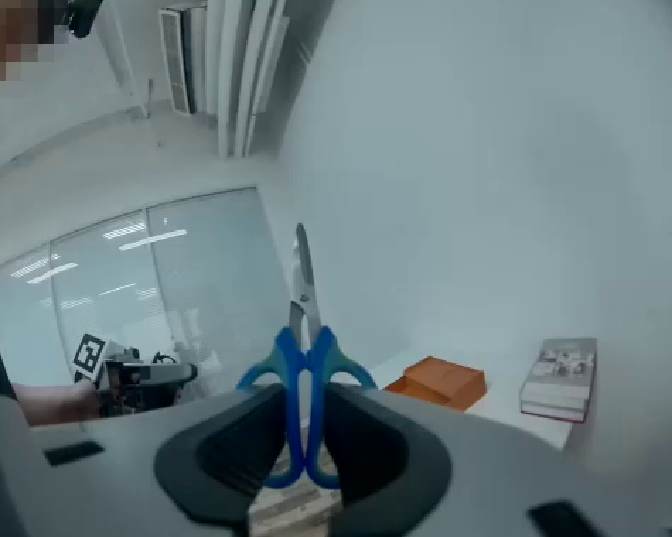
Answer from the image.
(1) Would you say the orange box at (436, 382) or the point at (293, 180) is farther from the camera? Use a full sentence.
Solution: Comparing how far the orange box at (436, 382) and the point at (293, 180) are from the camera, the farther is the point at (293, 180).
(2) Estimate, in the real 3D scene, the distance from the orange box at (436, 382) to the point at (361, 288). Report lengths in centimeters. Use a full sentence.
Solution: Going straight from the orange box at (436, 382) to the point at (361, 288) covers 83.6cm.
(3) what is distance of the point at (311, 209) to the camera
Report lengths in centimeters. Use a full sentence.
Solution: The point at (311, 209) sits 165.6cm from the camera.
